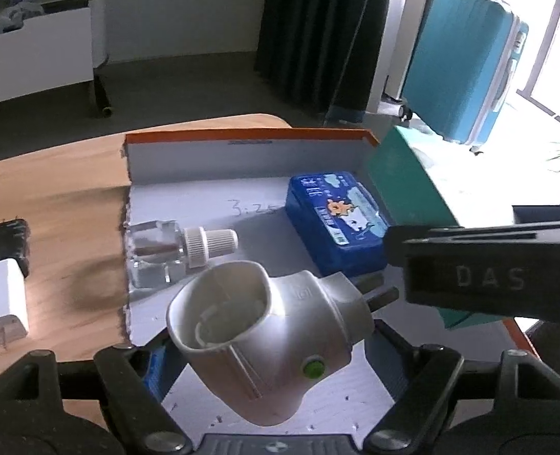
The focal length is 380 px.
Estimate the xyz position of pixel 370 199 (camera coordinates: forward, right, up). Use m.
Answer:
(0.292, 0.070, 0.022)

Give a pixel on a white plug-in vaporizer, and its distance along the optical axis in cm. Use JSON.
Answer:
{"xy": [266, 341], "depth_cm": 11.1}

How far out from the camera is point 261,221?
302 millimetres

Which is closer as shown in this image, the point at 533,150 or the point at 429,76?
the point at 429,76

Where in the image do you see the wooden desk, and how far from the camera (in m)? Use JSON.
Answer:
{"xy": [66, 218], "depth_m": 0.277}

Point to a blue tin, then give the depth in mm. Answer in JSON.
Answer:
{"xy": [335, 218], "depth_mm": 269}

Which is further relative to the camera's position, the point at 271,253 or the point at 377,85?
the point at 377,85

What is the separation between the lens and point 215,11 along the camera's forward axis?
1378 millimetres

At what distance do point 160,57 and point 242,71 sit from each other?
357 millimetres

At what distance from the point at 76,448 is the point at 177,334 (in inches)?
2.57

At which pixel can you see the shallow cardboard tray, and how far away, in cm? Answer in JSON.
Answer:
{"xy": [251, 144], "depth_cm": 32.6}

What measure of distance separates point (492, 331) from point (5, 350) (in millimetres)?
307

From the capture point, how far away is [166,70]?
1.456 meters

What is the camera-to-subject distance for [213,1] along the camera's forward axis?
134.4 cm

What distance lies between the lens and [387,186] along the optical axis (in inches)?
7.24

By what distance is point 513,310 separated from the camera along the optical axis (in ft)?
0.251

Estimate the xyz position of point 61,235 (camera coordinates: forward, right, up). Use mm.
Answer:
(264, -170, -4)

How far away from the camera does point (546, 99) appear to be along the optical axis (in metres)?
1.980

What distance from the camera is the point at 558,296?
0.066 metres

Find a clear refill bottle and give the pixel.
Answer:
(174, 252)

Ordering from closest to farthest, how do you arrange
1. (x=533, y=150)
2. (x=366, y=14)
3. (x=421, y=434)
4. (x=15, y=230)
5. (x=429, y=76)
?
(x=421, y=434) < (x=15, y=230) < (x=366, y=14) < (x=429, y=76) < (x=533, y=150)

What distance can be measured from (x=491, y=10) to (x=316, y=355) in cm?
127.4

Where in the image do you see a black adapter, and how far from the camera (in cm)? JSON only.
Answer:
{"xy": [7, 241], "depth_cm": 22.3}
